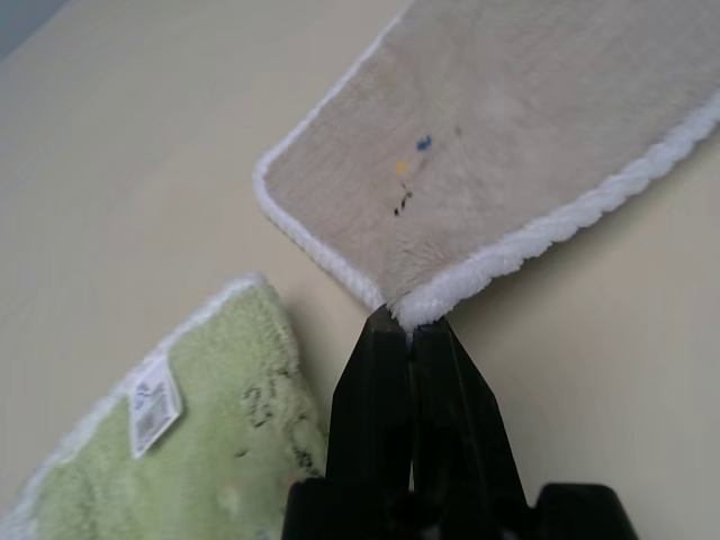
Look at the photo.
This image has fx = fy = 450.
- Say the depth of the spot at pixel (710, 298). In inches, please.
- Its depth is about 6.1 in.
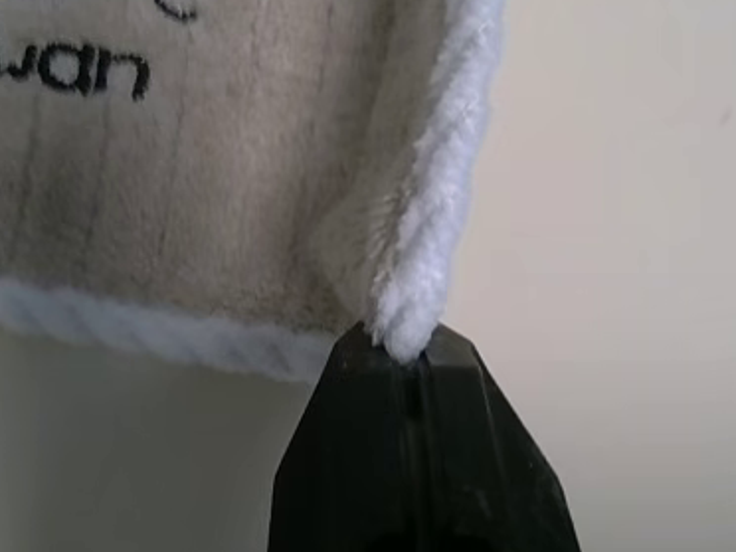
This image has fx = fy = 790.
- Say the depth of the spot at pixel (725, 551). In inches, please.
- Its depth is about 6.8 in.
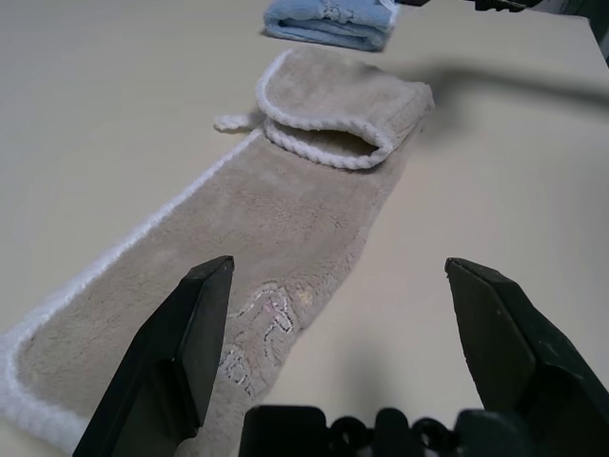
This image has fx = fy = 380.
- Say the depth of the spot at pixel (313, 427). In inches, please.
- Its depth is about 2.4 in.
